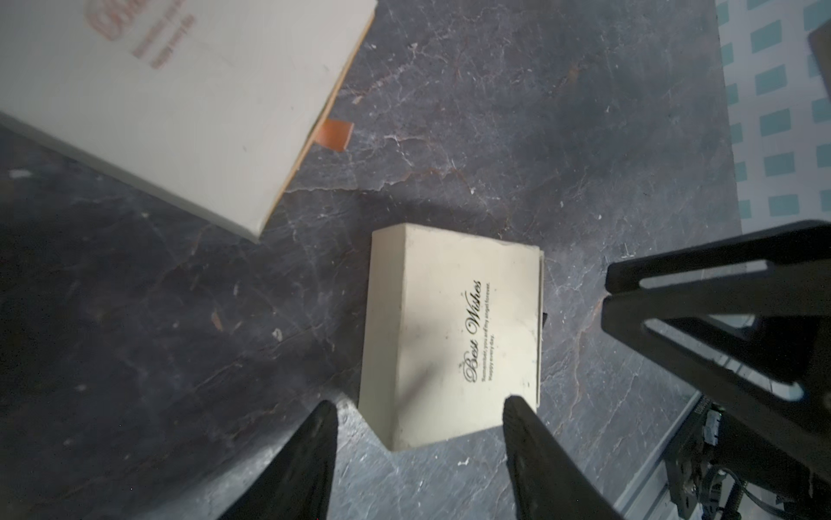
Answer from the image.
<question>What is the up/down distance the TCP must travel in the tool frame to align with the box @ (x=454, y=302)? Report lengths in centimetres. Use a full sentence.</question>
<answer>From the hand camera's perspective, the box @ (x=454, y=302) is offset from the gripper centerline by 1.6 cm up.</answer>
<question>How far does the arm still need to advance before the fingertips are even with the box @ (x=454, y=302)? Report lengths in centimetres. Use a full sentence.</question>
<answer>The gripper's remaining advance to be level with the box @ (x=454, y=302) is 3.8 cm.</answer>
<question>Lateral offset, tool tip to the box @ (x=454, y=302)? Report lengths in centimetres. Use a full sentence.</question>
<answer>Lining my fingers up with the box @ (x=454, y=302) takes a sideways move of 1.5 cm to the right.</answer>
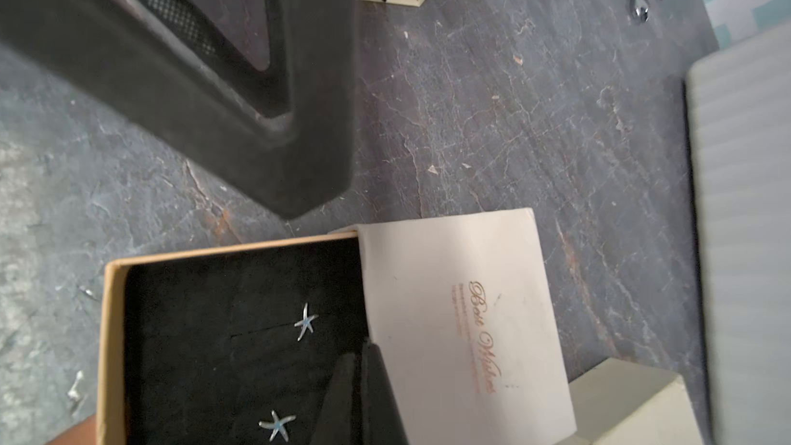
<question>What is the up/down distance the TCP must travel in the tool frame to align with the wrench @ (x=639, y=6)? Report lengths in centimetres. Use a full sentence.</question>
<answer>From the hand camera's perspective, the wrench @ (x=639, y=6) is offset from the gripper centerline by 10.0 cm up.</answer>
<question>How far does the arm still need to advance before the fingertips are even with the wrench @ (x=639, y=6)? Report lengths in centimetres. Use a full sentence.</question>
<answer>The gripper's remaining advance to be level with the wrench @ (x=639, y=6) is 28.0 cm.</answer>
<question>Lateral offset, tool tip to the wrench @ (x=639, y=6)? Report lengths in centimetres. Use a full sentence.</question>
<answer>Lining my fingers up with the wrench @ (x=639, y=6) takes a sideways move of 26.2 cm to the right.</answer>
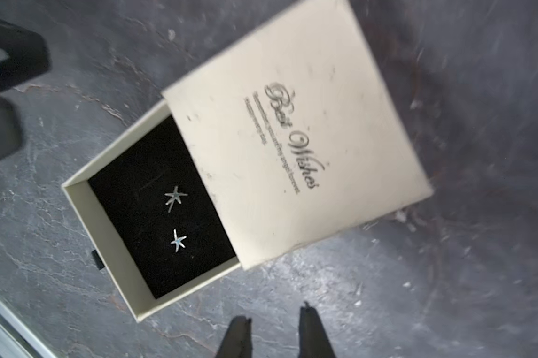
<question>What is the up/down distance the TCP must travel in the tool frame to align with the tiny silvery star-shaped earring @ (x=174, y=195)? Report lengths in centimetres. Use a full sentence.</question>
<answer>From the hand camera's perspective, the tiny silvery star-shaped earring @ (x=174, y=195) is offset from the gripper centerline by 0.4 cm up.</answer>
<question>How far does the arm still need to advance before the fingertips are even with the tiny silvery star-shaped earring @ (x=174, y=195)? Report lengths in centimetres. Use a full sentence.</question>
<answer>The gripper's remaining advance to be level with the tiny silvery star-shaped earring @ (x=174, y=195) is 7.1 cm.</answer>
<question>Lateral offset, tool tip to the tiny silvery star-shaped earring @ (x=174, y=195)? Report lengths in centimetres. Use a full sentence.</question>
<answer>Lining my fingers up with the tiny silvery star-shaped earring @ (x=174, y=195) takes a sideways move of 4.8 cm to the left.</answer>
